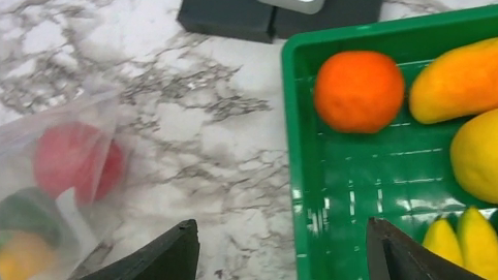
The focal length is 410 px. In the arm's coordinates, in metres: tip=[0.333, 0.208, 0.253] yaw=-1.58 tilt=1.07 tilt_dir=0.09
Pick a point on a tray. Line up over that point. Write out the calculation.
Tray: at (348, 205)
Spot straight below the gripper: (341, 245)
Offset right in the image ≈ 0.009 m
Offset up in the image ≈ 0.035 m
Image right, in the arm's axes = (cos(yaw), sin(yaw)) = (cos(-1.58), sin(-1.58)) = (-0.009, -1.000)
Image up, in the arm's axes = (-sin(yaw), cos(yaw)) = (1.000, -0.009)
Move = offset right × image right + offset up × image up = 0.009 × (-0.009, -1.000) + 0.035 × (1.000, -0.009) = (0.035, -0.009) m
Goal = tip + move = (0.333, 0.208) + (0.035, -0.009) = (0.368, 0.199) m
Distance to move = √(0.035² + (-0.009)²) = 0.036 m
Lined up before moving (within 0.02 m)? 0.036 ≥ 0.02, so no
